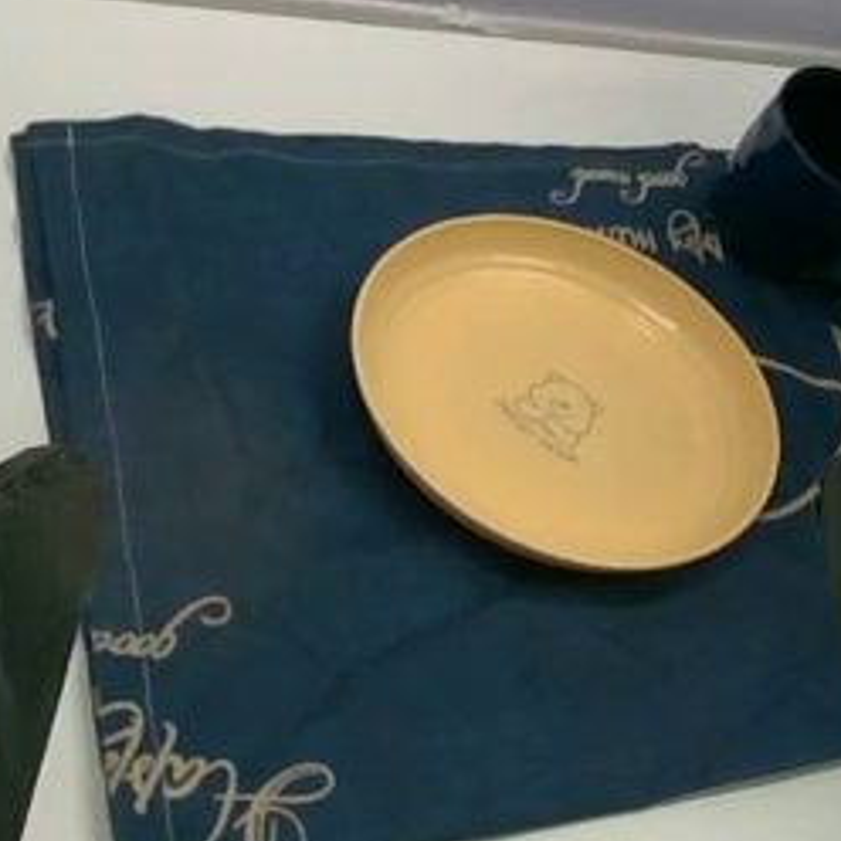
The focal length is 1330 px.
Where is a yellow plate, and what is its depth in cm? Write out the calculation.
Position in the image: (547, 381)
Edges: (359, 292), (769, 497)
Size in the image = sqrt((769 - 359)^2 + (497 - 292)^2) = 458 px
Actual size: about 19.8 cm
Depth = focal length * actual size / size in the image = 1330 * 19.8 / 458 = 57.5 cm
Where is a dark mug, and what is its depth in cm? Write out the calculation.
Position in the image: (805, 205)
Edges: (801, 279), (823, 70)
Size in the image = sqrt((823 - 801)^2 + (279 - 70)^2) = 210 px
Actual size: about 11.0 cm
Depth = focal length * actual size / size in the image = 1330 * 11.0 / 210 = 69.7 cm
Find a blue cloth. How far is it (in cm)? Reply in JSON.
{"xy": [337, 679], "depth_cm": 46.9}
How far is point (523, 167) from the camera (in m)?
0.71
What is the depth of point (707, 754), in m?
0.50
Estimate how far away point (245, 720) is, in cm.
44.7
